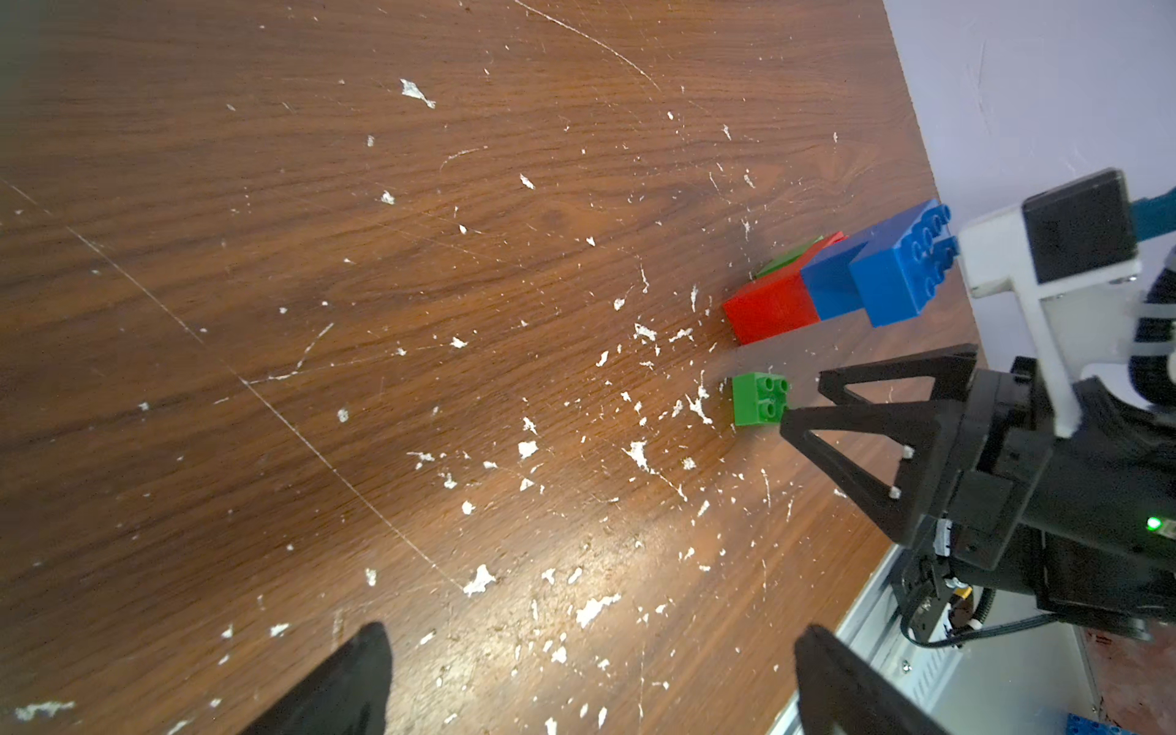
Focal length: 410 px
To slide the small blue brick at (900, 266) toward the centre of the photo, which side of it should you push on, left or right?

right

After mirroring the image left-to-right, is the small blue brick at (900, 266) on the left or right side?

left

